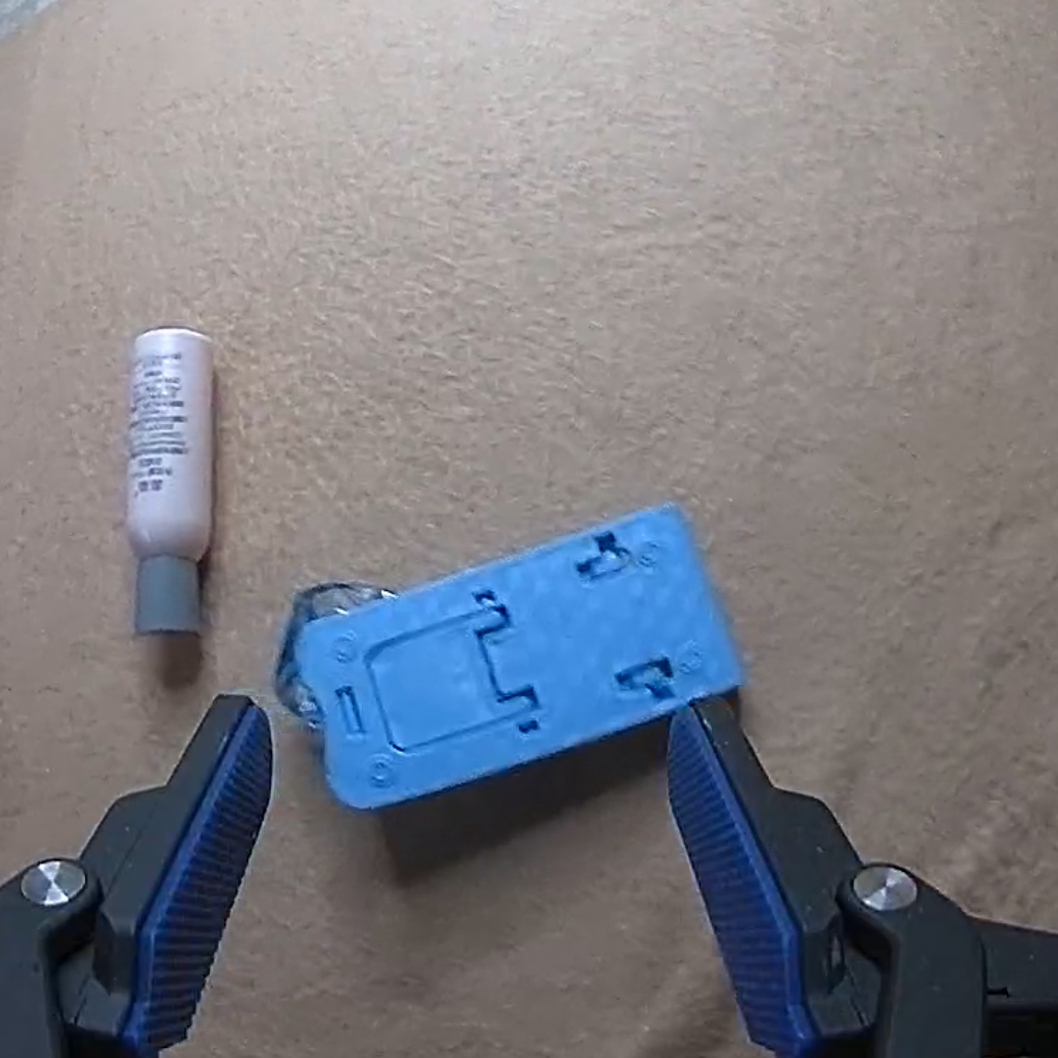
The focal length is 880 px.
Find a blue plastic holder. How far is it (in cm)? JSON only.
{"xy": [592, 634], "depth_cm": 15.7}
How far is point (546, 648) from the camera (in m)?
0.157
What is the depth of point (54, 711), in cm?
20.5
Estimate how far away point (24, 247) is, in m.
0.259
